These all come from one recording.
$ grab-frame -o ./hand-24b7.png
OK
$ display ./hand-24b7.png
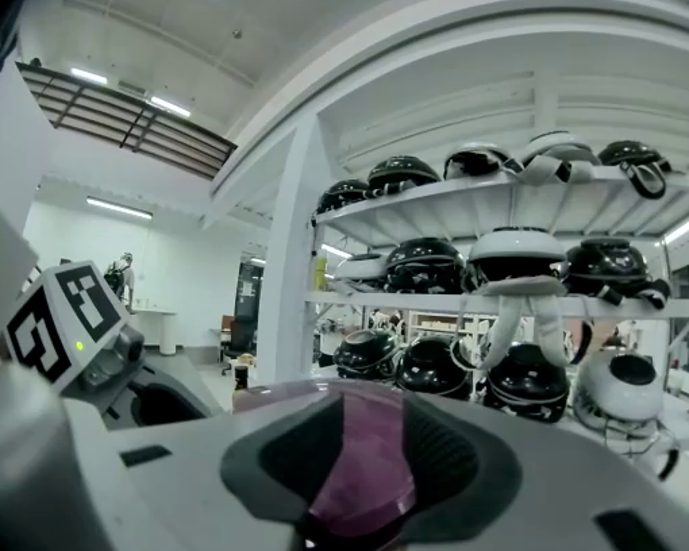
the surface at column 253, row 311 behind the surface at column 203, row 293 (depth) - 0.75 m
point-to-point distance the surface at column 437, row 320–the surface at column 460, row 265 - 4.91 m
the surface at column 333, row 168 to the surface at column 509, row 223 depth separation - 0.50 m
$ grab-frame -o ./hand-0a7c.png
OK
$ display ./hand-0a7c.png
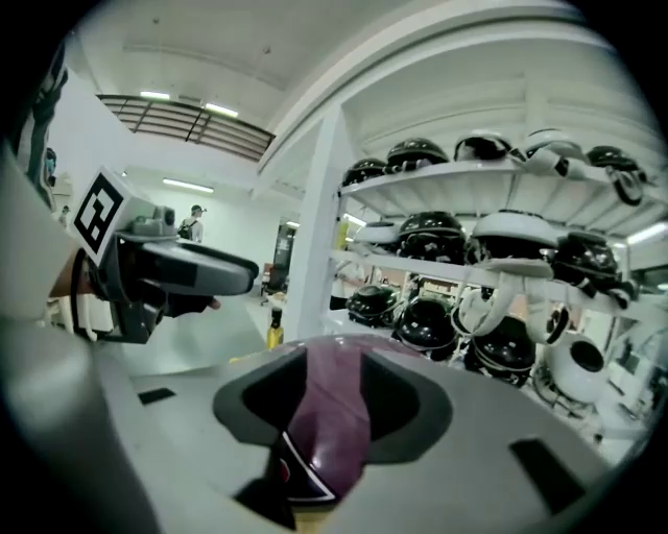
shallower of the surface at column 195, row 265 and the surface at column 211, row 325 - the surface at column 195, row 265
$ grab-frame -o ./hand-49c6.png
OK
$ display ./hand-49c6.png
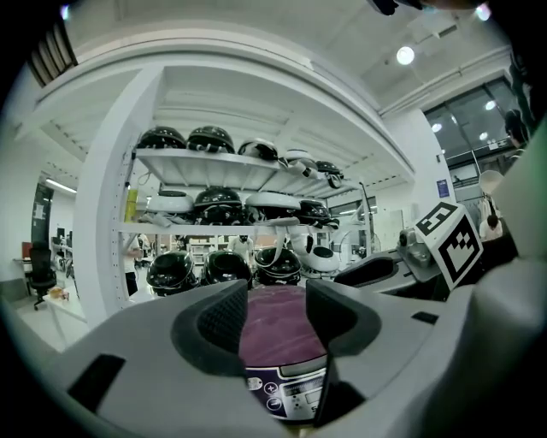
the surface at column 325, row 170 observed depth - 1.07 m
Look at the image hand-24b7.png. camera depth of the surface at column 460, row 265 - 0.75 m
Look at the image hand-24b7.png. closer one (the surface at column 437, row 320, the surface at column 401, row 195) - the surface at column 401, row 195
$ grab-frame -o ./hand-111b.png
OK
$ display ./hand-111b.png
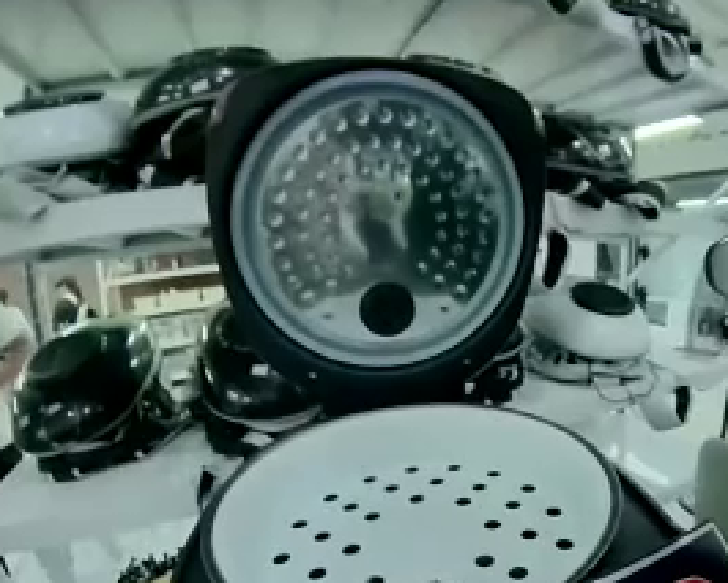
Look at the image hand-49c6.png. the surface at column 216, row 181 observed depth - 1.07 m
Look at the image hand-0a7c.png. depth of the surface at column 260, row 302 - 3.82 m
